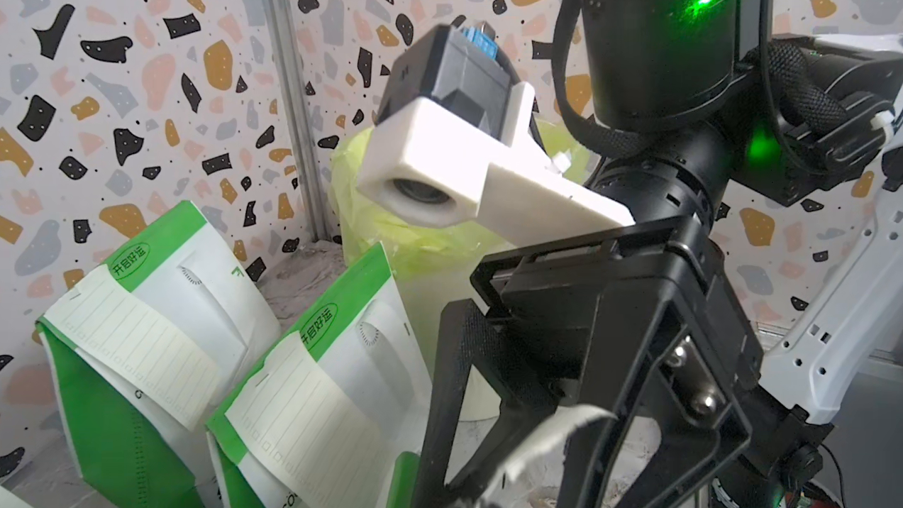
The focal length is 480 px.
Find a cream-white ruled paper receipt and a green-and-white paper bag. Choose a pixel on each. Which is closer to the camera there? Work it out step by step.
Cream-white ruled paper receipt: pixel (296, 419), depth ≈ 31.1 cm
Green-and-white paper bag: pixel (163, 327), depth ≈ 42.4 cm
Comparison: 31.1 < 42.4
Closer: cream-white ruled paper receipt
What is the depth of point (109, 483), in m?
0.423
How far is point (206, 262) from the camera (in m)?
0.500
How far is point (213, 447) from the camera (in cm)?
27.5
